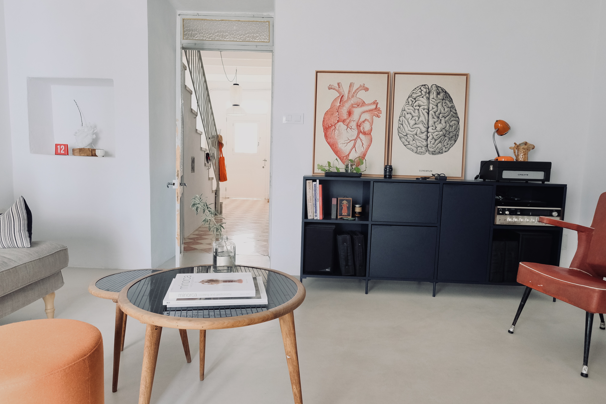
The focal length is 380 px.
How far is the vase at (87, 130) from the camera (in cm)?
311.4
